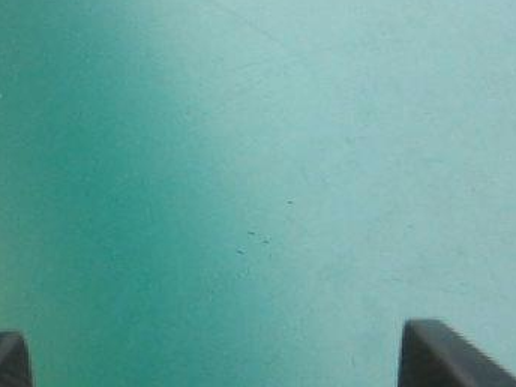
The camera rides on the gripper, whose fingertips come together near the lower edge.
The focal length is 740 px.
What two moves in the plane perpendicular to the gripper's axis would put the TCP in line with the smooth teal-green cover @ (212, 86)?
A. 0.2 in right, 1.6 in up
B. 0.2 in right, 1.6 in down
B. 0.2 in right, 1.6 in down
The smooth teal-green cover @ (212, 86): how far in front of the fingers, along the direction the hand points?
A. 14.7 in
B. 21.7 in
A. 14.7 in
